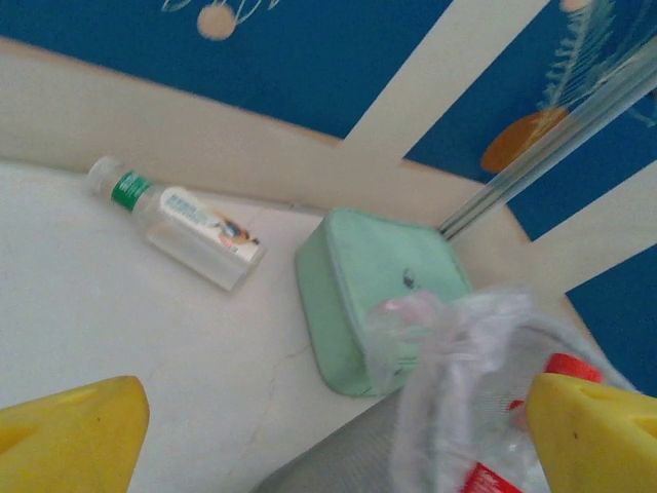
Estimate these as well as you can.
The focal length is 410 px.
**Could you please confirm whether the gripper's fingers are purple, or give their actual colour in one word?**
Yellow

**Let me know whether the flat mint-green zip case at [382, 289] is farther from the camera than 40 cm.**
Yes.

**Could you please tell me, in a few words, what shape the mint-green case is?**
Boxy with rounded corners

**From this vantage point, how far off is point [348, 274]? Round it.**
~48 cm.

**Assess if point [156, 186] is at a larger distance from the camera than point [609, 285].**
No.

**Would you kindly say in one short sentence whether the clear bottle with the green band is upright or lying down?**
The bottle is lying on its side.

